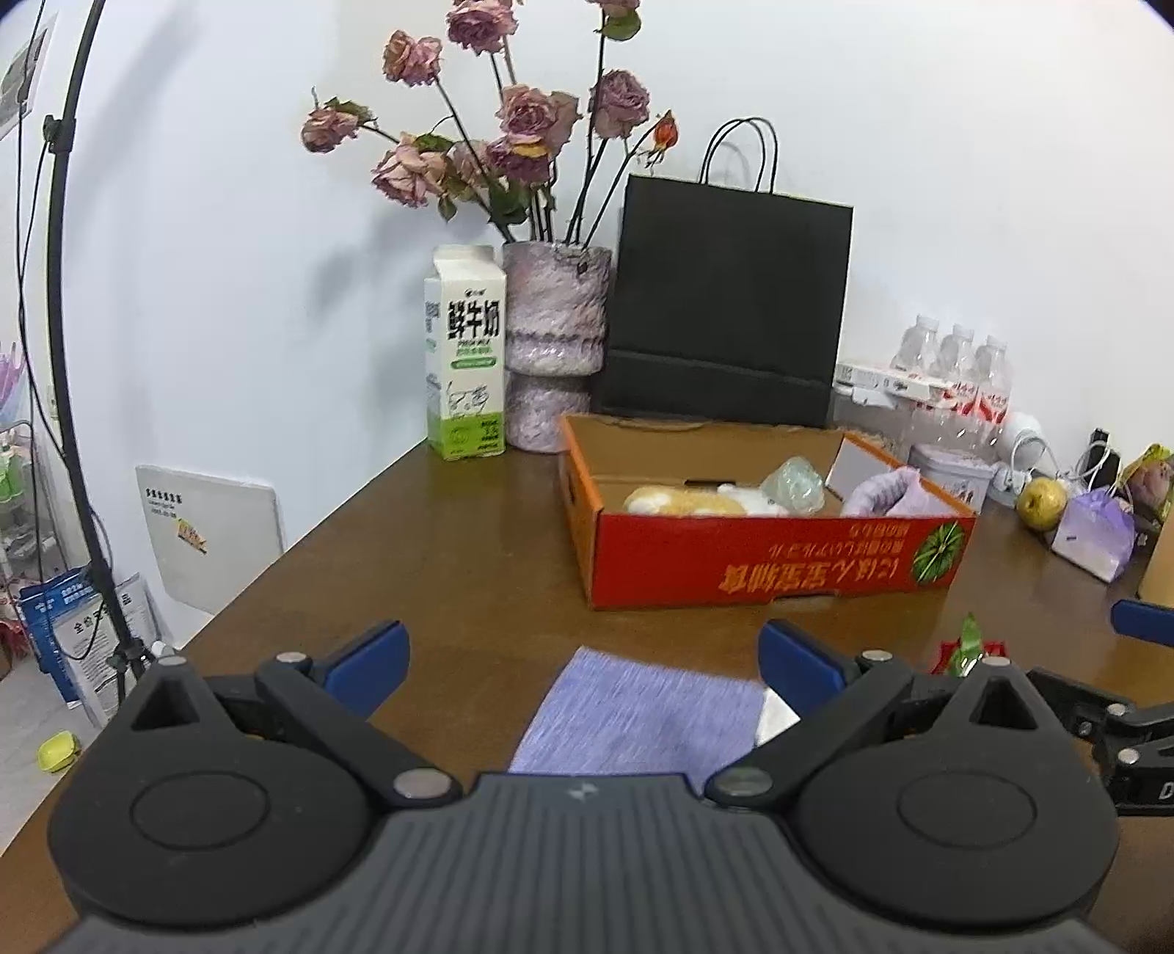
(1) Looking at the picture, what's the actual width of the milk carton? Answer in centimeters.
Solution: roughly 8 centimeters
(2) If you stretched a string from the black paper bag near (727, 296) straight to the cardboard box near (633, 561), how long would it be? Answer in centimeters.
Solution: roughly 35 centimeters
(3) Which is the more faraway one, the milk carton or the cardboard box near (633, 561)?
Solution: the milk carton
